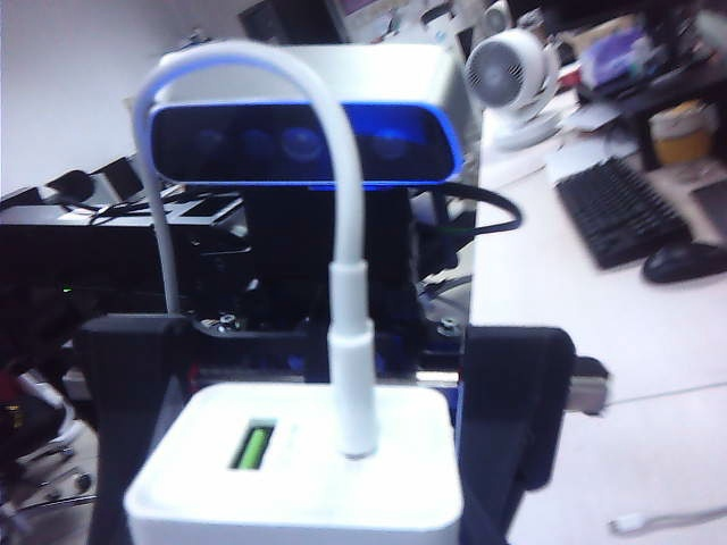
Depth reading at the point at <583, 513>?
47.6 cm.
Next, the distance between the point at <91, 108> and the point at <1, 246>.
505.5 cm.
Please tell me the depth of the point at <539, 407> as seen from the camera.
14.4 cm.
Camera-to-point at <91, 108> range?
466.5 cm.
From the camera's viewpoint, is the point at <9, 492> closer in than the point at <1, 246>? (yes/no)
No.
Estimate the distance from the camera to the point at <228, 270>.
26.1 cm.
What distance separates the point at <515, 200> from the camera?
120.4 cm.
